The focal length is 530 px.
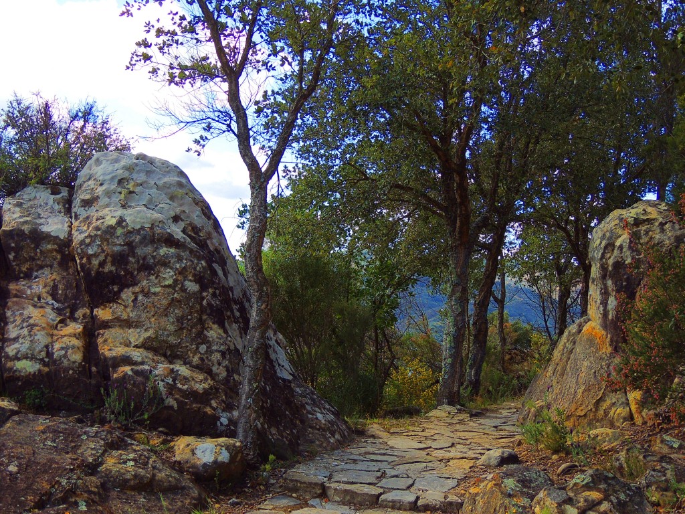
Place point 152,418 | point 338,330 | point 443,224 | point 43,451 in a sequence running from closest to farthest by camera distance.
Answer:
point 43,451, point 152,418, point 338,330, point 443,224

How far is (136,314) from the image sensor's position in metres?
5.84

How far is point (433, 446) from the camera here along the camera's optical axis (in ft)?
24.4

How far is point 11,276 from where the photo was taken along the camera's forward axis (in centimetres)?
598

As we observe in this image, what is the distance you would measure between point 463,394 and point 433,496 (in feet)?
26.0

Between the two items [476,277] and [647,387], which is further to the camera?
[476,277]

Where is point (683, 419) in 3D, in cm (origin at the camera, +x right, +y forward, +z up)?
(331, 520, -158)

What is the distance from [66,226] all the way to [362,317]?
574 centimetres

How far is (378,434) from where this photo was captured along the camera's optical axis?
823 centimetres

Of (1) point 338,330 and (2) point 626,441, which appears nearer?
(2) point 626,441

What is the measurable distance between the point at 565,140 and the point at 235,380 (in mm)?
9057

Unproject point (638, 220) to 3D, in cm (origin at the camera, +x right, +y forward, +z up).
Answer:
(397, 717, 49)

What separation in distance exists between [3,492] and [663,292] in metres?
5.77

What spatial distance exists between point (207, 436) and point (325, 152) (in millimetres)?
6907

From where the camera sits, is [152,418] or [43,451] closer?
[43,451]

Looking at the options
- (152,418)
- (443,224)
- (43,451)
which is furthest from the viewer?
(443,224)

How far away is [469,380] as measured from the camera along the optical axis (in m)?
13.2

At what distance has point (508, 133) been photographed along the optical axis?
34.7 feet

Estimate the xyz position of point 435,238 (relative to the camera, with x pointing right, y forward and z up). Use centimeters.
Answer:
(233, 1334, 46)

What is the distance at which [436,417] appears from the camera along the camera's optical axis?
33.4 feet

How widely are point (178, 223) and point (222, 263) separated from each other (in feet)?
2.43

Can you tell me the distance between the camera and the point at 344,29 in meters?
6.83

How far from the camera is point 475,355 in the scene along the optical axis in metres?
13.1
